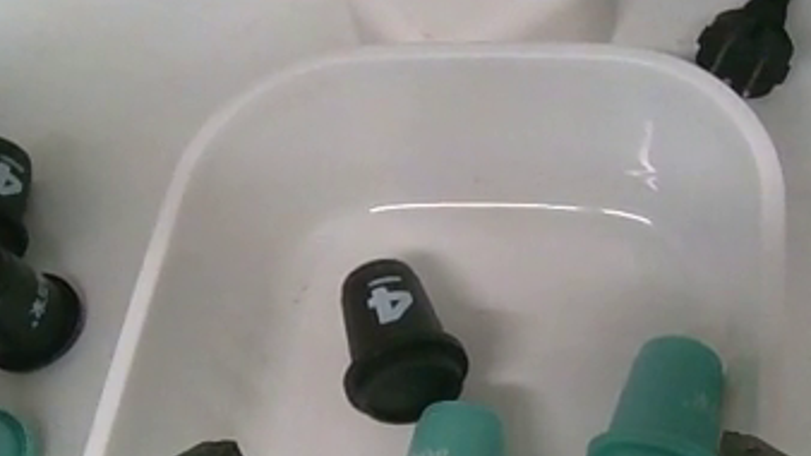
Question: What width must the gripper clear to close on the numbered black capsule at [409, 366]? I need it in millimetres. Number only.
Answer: 29

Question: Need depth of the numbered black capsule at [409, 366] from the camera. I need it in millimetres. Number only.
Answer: 263

